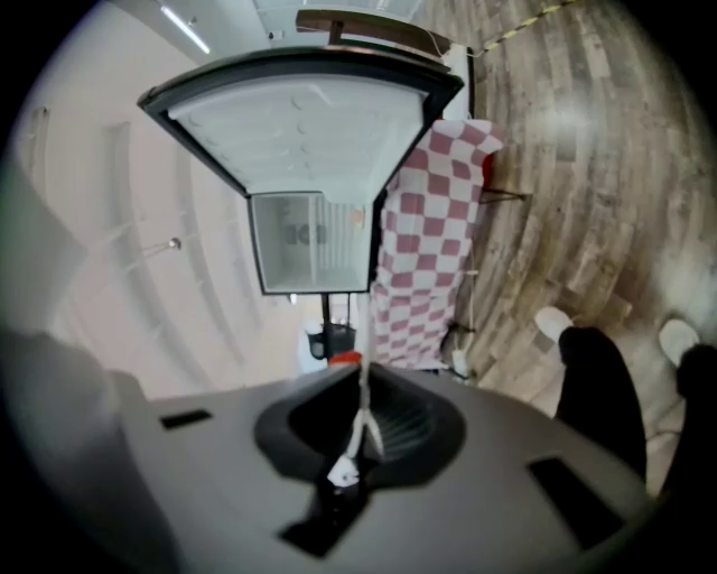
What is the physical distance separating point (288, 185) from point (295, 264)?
0.450 metres

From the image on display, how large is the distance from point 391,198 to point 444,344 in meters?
1.211

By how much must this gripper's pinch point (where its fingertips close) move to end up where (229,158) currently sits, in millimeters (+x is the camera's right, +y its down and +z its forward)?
(-278, -319, 151)

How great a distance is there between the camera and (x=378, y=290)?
0.657 m

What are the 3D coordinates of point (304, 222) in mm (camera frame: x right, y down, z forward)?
(-265, -275, 728)

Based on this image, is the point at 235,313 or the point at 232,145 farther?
the point at 235,313

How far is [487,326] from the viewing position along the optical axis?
88.7 cm

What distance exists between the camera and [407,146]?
226 millimetres

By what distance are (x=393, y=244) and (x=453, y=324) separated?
37.14 inches

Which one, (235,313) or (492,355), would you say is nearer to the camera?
(492,355)

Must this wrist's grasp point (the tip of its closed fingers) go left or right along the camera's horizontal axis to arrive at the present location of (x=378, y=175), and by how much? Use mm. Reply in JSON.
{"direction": "right", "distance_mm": 47}

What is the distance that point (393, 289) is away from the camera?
59.7 centimetres

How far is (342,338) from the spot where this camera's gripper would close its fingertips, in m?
1.276

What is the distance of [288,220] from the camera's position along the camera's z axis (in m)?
0.710

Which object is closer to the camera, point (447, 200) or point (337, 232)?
point (447, 200)

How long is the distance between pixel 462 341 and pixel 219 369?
14.429ft

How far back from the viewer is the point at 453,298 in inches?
27.10

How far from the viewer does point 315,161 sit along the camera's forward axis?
0.331 metres

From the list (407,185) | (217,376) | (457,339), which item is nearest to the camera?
(407,185)

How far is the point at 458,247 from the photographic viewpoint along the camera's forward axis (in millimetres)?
567

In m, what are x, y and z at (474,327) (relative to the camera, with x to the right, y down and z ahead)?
(0.758, 0.306, 0.998)

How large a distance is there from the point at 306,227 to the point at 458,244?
64.7cm

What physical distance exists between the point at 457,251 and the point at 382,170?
0.412 metres

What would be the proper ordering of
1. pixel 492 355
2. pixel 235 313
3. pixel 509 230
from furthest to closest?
pixel 235 313 > pixel 492 355 > pixel 509 230

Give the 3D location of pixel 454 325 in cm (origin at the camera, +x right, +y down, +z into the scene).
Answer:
(68.0, 31.8, 113.6)

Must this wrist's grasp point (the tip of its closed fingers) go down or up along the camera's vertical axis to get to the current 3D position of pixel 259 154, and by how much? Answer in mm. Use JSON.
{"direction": "up", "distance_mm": 321}

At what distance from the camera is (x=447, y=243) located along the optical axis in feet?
1.820
